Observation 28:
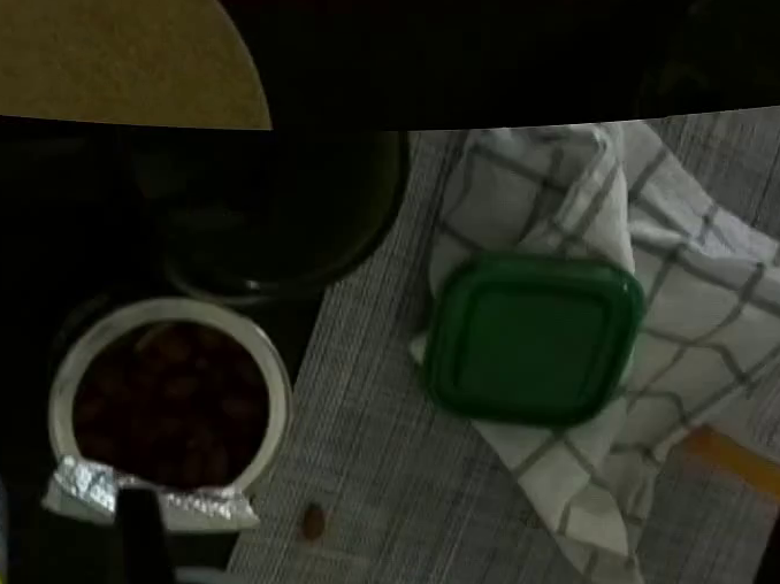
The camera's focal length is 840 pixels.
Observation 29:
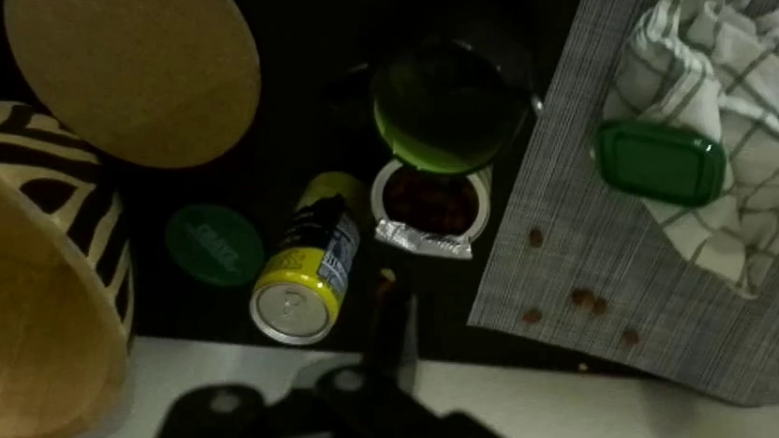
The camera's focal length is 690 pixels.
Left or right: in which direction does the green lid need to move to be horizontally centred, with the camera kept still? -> right
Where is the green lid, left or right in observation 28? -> right
